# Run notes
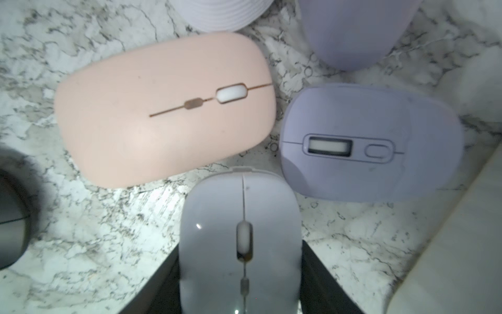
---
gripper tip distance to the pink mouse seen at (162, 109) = 81 millimeters
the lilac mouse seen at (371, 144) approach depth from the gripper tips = 15 millimeters
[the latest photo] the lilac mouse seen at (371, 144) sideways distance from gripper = 60 millimeters to the right
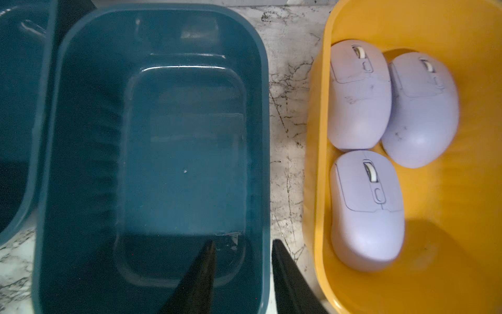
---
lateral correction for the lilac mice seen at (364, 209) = 103 millimeters to the right
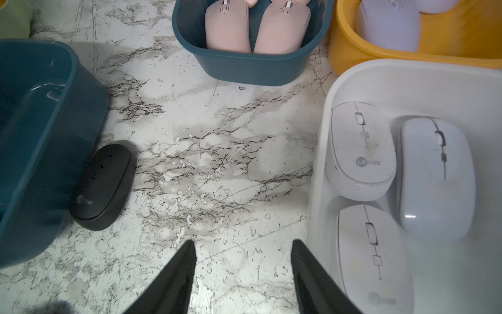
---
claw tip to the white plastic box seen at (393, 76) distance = 188 millimeters
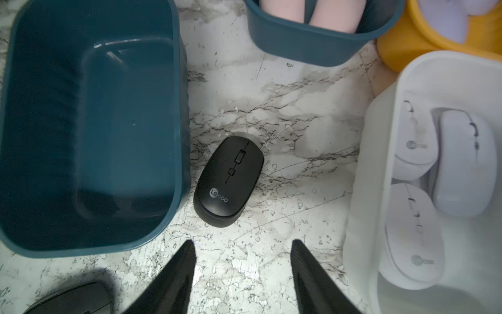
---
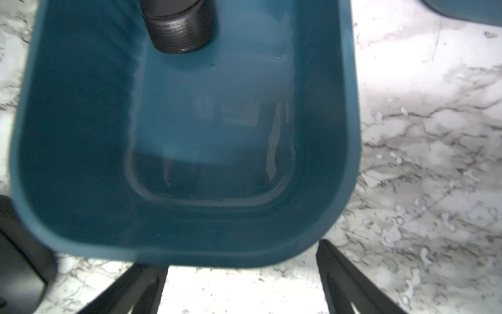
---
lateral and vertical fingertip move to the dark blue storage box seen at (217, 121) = 25 millimeters to the left, 45 millimeters up
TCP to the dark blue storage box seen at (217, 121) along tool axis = 77 millimeters
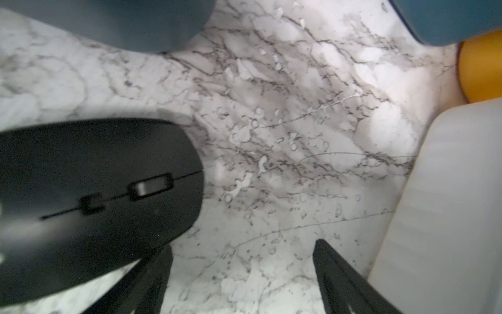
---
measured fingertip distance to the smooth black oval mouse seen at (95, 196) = 74 millimeters
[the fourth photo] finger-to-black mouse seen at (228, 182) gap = 97 millimeters
